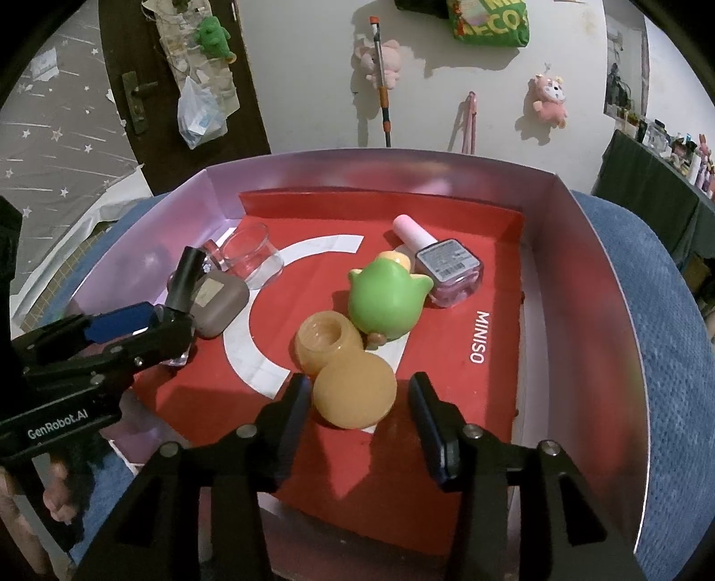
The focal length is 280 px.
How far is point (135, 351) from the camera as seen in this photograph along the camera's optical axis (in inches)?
3.82

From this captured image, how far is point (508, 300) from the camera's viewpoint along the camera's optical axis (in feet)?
0.499

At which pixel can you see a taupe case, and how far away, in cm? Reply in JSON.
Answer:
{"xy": [219, 304], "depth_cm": 16.2}

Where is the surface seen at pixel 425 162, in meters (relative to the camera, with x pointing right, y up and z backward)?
(0.046, 0.103, -0.166)

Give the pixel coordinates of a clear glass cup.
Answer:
(253, 255)

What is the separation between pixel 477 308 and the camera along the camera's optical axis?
153mm

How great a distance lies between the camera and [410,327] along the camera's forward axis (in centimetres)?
13.9

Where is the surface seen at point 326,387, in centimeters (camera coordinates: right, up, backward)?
(-1.4, -3.3, -11.5)

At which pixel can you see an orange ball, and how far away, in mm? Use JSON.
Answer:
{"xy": [355, 389], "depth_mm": 111}

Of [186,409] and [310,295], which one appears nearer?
[186,409]

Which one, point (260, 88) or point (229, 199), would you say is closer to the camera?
point (229, 199)

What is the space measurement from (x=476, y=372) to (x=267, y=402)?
110 millimetres

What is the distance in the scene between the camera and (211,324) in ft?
0.513

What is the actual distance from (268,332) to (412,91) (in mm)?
1273

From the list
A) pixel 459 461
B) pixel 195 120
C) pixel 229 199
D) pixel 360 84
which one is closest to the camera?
pixel 459 461

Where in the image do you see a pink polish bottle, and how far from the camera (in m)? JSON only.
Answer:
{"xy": [440, 264], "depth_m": 0.151}

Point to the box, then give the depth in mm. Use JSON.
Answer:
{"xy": [581, 268], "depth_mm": 102}

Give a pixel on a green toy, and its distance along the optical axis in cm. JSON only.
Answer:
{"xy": [387, 304], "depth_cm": 13.2}

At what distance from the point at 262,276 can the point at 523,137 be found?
4.454ft

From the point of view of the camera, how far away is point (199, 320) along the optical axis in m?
0.153

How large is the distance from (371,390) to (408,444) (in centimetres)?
3.2

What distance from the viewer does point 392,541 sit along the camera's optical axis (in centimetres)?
8.3

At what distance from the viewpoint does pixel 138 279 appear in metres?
0.183
